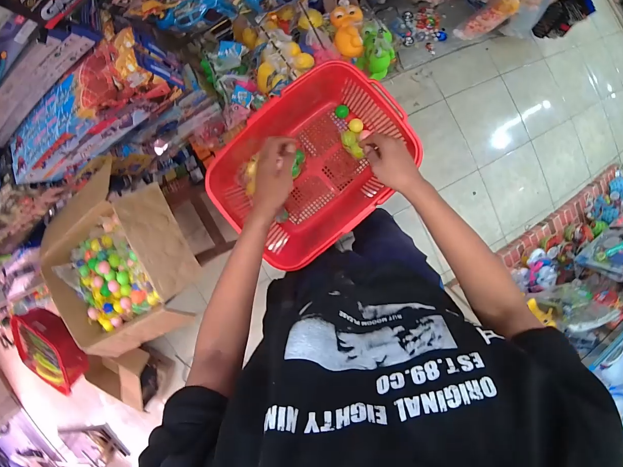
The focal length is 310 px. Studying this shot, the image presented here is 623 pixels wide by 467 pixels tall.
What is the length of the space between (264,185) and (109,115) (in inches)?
13.71

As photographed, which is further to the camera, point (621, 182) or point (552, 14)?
point (621, 182)

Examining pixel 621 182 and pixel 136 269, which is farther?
pixel 621 182

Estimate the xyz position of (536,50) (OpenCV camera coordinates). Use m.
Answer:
(1.297, -1.068, 1.236)

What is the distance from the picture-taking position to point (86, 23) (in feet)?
1.11

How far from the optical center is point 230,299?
0.47 metres

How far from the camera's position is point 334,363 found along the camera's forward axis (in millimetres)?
294

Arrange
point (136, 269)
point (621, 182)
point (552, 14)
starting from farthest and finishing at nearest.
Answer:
point (621, 182), point (552, 14), point (136, 269)

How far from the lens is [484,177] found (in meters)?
1.42

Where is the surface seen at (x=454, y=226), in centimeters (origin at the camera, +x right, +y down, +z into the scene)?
(22.2, -1.0, 45.1)

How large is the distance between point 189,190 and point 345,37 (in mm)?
913

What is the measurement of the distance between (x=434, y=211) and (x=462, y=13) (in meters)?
1.44

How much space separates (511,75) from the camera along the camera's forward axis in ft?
4.28

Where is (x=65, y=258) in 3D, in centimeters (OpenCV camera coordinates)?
(-85.0, 9.5, 82.5)

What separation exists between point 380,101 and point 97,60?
1.808 ft

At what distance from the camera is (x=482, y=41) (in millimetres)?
1252

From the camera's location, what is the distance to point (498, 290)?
0.39 m

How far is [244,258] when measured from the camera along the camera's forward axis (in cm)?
49.9

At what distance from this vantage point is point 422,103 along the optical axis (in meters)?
1.37

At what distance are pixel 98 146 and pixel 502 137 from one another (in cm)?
171.5

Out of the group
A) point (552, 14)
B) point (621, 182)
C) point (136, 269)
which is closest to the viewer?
point (136, 269)

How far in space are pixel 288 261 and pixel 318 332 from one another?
0.33m
